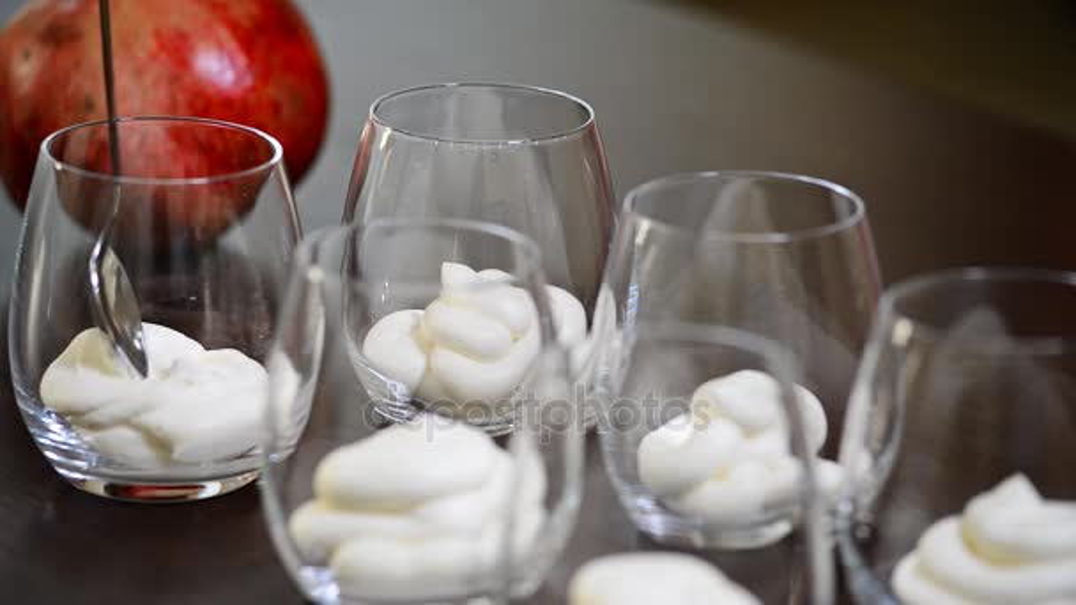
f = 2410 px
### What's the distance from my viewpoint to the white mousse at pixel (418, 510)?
Approximately 585 millimeters.

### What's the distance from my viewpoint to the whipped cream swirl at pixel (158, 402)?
Approximately 668 millimeters.

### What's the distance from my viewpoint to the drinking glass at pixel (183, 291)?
Approximately 688 millimeters.

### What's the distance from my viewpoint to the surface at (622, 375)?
Approximately 643 millimeters.

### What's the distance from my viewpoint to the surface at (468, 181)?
Approximately 707 millimeters.

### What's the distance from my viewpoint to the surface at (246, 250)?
Approximately 684 millimeters.

